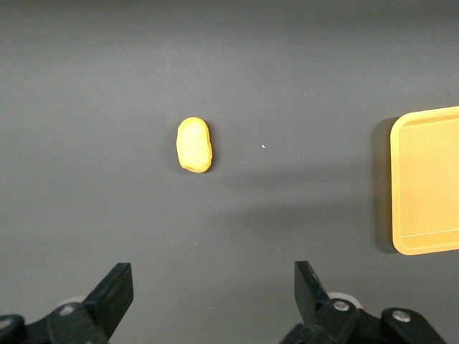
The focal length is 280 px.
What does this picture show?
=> A small yellow lump and part of a yellow tray lie on a grey surface, with two black gripper fingers at the bottom edge.
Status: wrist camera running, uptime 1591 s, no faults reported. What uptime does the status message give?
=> The uptime given is 1591 s.
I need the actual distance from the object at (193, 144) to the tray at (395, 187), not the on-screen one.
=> Somewhere around 0.361 meters.
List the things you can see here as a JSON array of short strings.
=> ["yellow lump", "yellow tray", "black gripper fingers", "grey surface"]
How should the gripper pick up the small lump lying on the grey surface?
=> Grip gently across its narrow sides.
